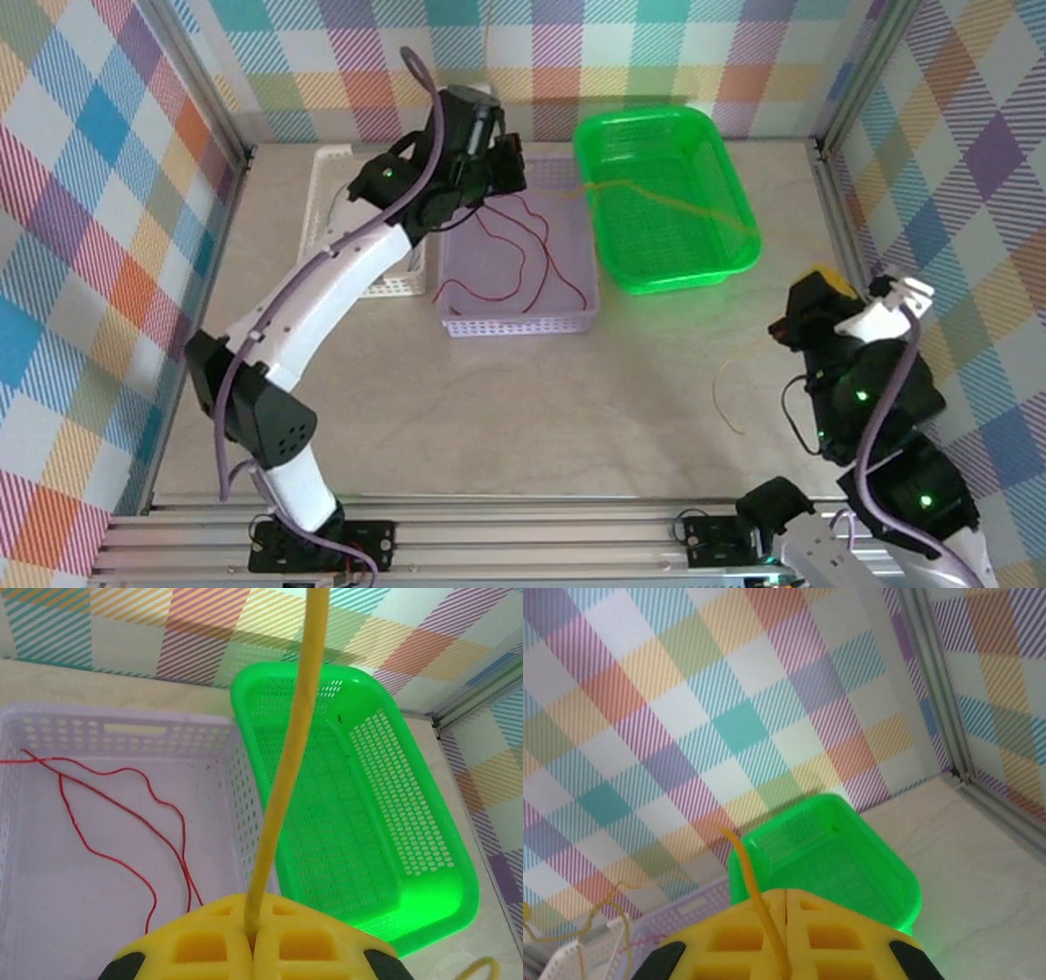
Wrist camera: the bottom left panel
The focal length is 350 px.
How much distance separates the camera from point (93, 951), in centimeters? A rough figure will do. 33cm
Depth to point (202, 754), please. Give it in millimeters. 453mm
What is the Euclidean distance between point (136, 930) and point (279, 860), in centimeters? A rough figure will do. 16cm
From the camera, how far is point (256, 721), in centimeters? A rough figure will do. 52cm
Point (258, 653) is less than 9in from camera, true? Nope
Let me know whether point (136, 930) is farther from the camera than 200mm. Yep
